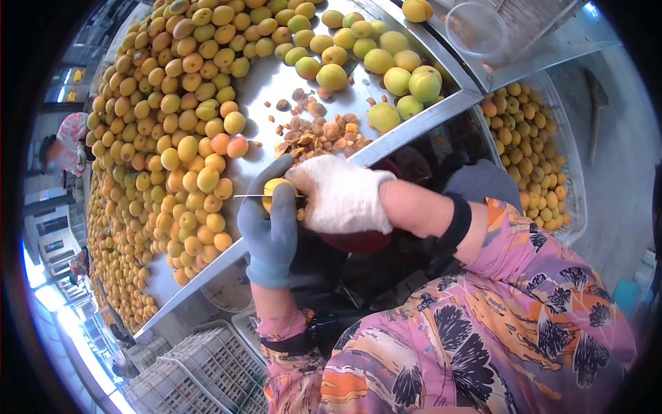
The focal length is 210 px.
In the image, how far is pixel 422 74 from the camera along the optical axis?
0.22 meters

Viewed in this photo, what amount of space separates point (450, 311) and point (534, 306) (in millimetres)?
96

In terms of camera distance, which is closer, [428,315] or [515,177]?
[428,315]

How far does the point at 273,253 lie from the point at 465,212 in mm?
203

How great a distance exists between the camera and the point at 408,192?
7.23 inches

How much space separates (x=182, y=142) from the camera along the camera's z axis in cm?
30.4

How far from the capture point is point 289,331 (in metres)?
0.25

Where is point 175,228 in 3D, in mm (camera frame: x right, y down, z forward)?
(-372, 33, 352)

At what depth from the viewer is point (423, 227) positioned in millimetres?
182

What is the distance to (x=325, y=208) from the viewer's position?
7.44 inches

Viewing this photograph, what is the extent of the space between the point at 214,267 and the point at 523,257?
478mm

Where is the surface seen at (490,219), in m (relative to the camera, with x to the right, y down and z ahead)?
(0.145, 0.005, 0.178)

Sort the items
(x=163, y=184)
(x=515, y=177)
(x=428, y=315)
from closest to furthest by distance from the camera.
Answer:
(x=428, y=315)
(x=163, y=184)
(x=515, y=177)

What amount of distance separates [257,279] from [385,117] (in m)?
0.27

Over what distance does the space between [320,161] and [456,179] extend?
212 mm

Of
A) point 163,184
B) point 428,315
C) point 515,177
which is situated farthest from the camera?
point 515,177

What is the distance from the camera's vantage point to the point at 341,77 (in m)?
0.28

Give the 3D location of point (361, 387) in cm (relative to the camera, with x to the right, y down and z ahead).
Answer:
(1.6, 18.5, 17.0)

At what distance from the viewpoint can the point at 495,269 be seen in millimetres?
180

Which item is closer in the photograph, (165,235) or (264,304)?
(264,304)

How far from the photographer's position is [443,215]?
0.583 ft

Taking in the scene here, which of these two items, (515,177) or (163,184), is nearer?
(163,184)

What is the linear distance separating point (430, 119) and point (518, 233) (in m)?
0.18
